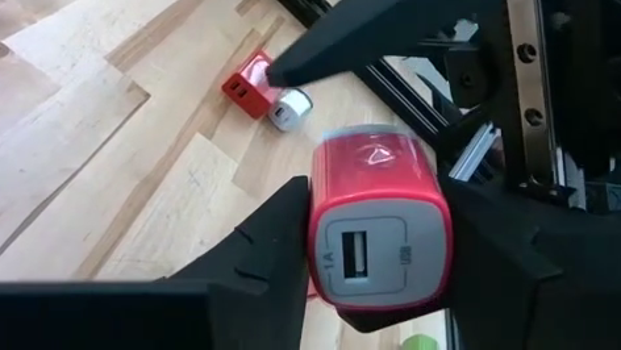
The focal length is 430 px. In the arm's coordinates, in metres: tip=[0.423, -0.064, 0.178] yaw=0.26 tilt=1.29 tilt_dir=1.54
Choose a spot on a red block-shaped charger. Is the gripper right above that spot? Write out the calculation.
Red block-shaped charger: pixel (379, 221)
Spot straight below the gripper: (376, 191)
Gap right in the image: about -0.014 m
Gap up in the image: about -0.021 m
Image right, in the arm's axes = (cos(yaw), sin(yaw)) = (cos(0.26), sin(0.26)) = (0.966, 0.257)
Image up, in the arm's axes = (-sin(yaw), cos(yaw)) = (-0.257, 0.966)
Move = gap right * image right + gap up * image up = -0.014 * (0.966, 0.257) + (-0.021) * (-0.257, 0.966) = (-0.008, -0.024) m
Goal = tip + move = (0.423, -0.064) + (-0.008, -0.024) = (0.415, -0.088) m
Distance to move = sqrt((-0.008)^2 + (-0.024)^2) = 0.025 m
Lined up (within 0.02 m)? 0.025 >= 0.02, so no
